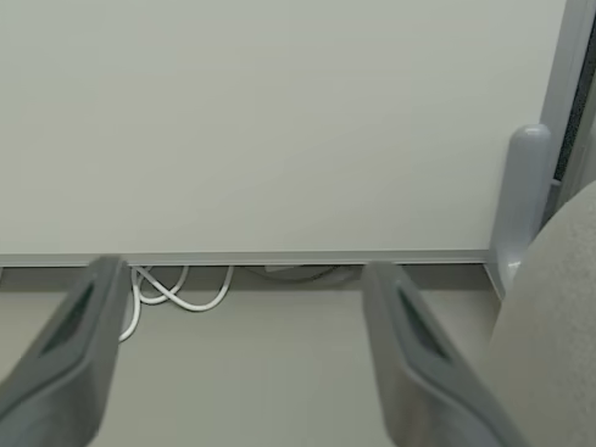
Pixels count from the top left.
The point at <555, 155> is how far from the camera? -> roughly 66.0 cm
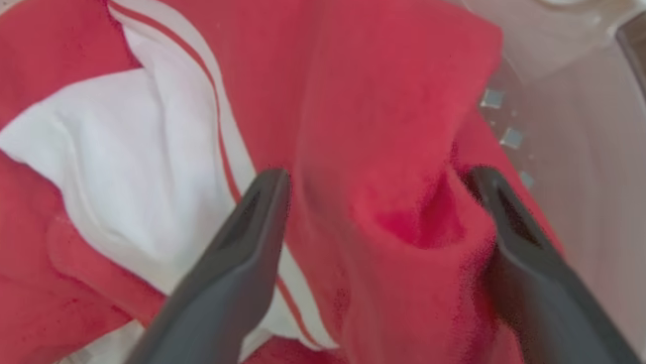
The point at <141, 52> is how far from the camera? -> roughly 18.0 cm
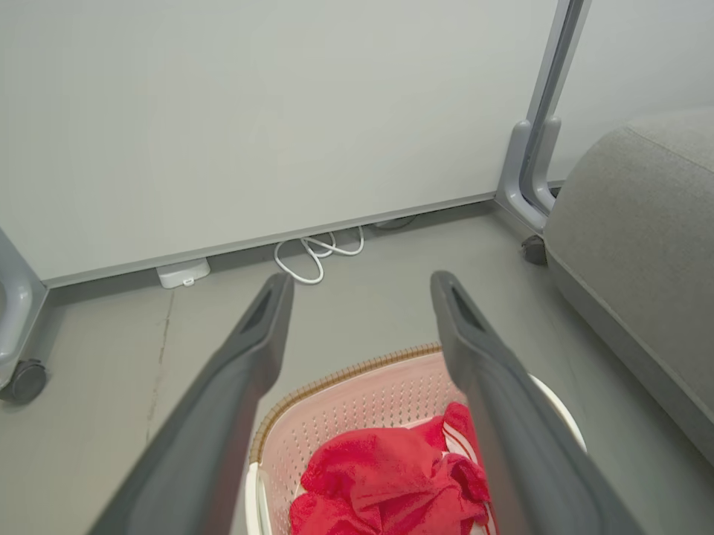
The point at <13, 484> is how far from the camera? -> roughly 46.6 cm
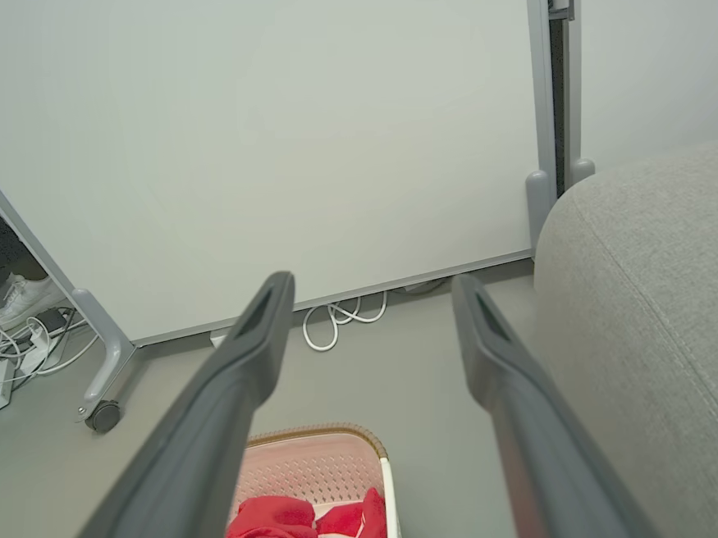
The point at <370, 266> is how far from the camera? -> roughly 81.3 cm
